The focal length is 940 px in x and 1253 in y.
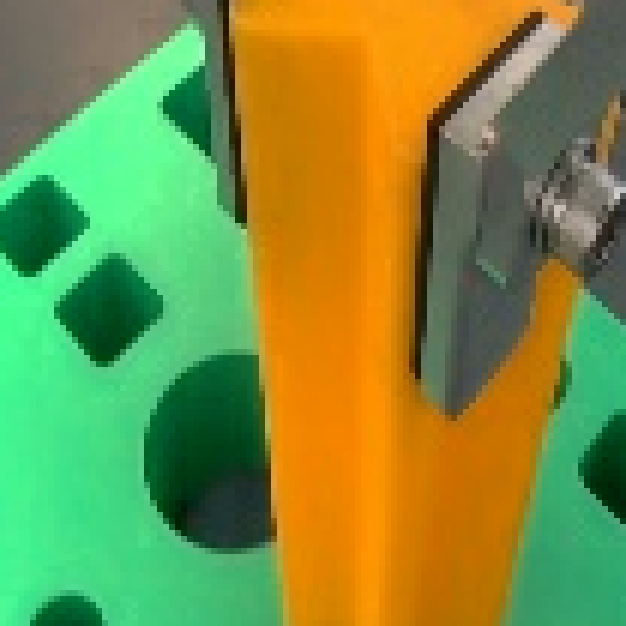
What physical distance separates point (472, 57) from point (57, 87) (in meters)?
0.33

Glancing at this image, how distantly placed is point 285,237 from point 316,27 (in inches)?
1.08

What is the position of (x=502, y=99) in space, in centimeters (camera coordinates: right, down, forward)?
(2.3, -1.9, 11.6)

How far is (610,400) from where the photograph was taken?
0.28 metres

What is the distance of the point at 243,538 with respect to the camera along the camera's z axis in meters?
0.31

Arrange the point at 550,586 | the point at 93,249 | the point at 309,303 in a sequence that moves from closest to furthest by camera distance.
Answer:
the point at 309,303, the point at 550,586, the point at 93,249

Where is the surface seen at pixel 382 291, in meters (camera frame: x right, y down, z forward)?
(0.010, -0.002, 0.136)

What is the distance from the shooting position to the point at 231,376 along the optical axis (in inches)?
11.79

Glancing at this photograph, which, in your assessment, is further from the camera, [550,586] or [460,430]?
[550,586]

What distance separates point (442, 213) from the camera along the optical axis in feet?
0.39

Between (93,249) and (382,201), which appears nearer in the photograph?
(382,201)

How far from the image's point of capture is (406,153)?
11.9 cm

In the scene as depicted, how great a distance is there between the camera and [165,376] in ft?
0.95

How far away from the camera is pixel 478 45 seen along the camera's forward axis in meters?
0.13

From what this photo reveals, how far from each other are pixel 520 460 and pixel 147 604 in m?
0.12

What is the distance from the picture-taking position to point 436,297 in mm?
126

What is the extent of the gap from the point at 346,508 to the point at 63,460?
124 millimetres

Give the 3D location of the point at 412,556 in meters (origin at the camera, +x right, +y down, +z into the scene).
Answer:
(0.019, 0.034, 0.173)

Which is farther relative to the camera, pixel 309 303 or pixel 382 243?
pixel 309 303

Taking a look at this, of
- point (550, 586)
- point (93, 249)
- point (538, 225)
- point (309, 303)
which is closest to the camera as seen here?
point (538, 225)

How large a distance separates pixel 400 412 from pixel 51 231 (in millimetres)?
222

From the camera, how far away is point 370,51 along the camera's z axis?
0.419ft

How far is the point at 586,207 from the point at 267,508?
0.22m
